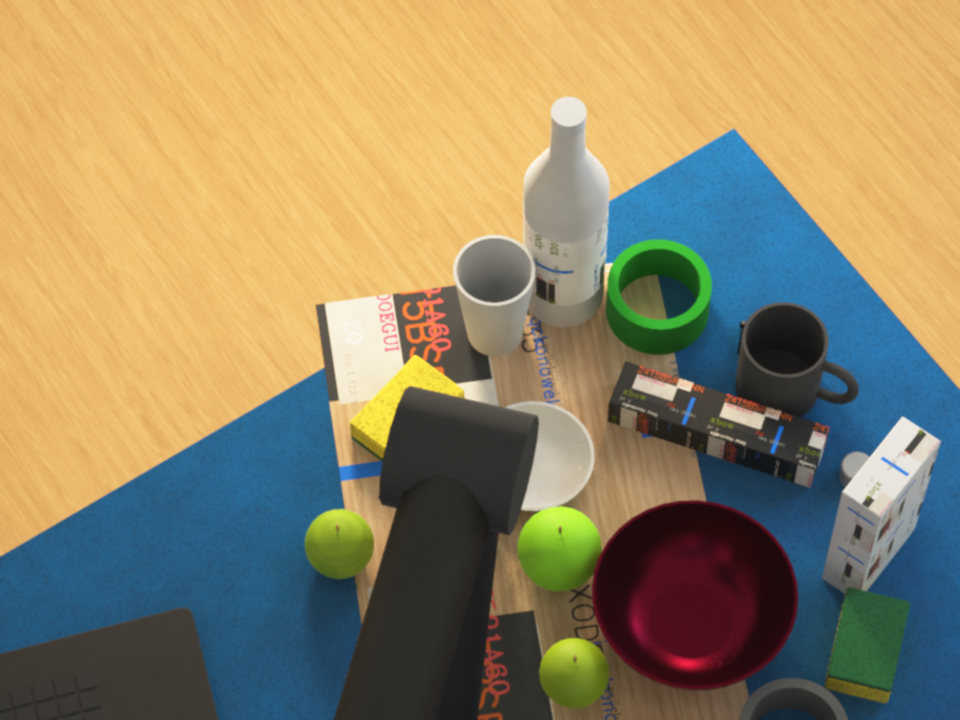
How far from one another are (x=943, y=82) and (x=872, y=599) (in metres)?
1.515

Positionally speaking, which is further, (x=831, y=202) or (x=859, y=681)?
(x=831, y=202)

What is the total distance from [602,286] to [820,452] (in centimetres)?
25.9

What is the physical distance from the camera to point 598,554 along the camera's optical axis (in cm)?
238.8

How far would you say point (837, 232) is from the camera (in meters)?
3.630

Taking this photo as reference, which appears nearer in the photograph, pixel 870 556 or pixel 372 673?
pixel 372 673

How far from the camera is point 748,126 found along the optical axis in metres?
3.713

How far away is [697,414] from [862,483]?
0.749ft

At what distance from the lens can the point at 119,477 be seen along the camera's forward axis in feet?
11.372

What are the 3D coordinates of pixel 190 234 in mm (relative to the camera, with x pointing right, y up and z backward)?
(-385, 167, -3640)

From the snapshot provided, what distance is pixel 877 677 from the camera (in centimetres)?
234.3

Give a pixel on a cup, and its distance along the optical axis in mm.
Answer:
(494, 292), 2534 mm

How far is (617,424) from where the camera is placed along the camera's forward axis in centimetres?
249.8

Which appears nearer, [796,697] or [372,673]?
[372,673]

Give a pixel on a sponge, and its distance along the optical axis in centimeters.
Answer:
(867, 645), 235.8 centimeters

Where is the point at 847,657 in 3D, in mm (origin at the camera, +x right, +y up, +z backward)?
(317, -256, -2352)

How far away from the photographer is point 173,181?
12.077 ft

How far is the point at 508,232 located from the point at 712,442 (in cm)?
121.3

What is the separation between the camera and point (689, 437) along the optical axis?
97.17 inches
